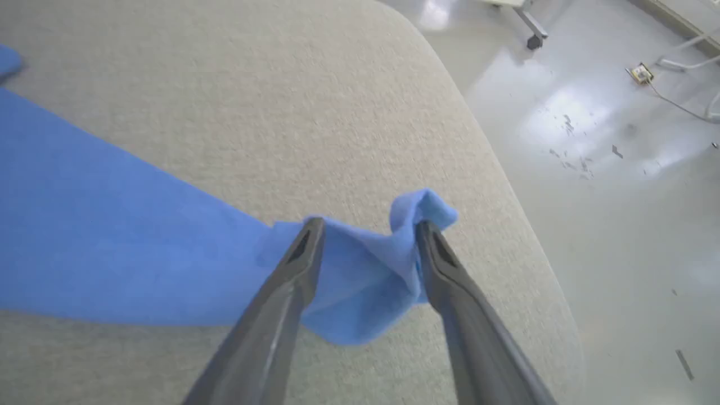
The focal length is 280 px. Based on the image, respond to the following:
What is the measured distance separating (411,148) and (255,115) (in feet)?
0.412

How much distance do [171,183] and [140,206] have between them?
0.019 meters

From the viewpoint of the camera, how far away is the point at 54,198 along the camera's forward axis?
0.132 m

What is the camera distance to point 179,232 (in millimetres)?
144

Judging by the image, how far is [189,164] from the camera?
0.166m

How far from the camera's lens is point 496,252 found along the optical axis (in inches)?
8.09

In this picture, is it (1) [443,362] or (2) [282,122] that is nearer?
(1) [443,362]

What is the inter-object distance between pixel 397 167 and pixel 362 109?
2.51 inches

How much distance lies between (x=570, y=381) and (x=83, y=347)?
0.891 ft

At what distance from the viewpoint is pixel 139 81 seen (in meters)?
0.184

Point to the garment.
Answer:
(366, 280)

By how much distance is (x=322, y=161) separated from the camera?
199 millimetres

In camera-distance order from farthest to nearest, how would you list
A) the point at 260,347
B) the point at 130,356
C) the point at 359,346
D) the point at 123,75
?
1. the point at 123,75
2. the point at 359,346
3. the point at 130,356
4. the point at 260,347

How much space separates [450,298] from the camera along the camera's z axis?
0.075 metres

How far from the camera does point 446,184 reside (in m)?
0.223

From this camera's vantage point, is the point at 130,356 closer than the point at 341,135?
Yes

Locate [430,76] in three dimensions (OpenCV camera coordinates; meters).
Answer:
(0.077, -0.134, 0.300)

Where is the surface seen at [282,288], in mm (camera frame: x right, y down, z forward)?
(-22, 25, 77)
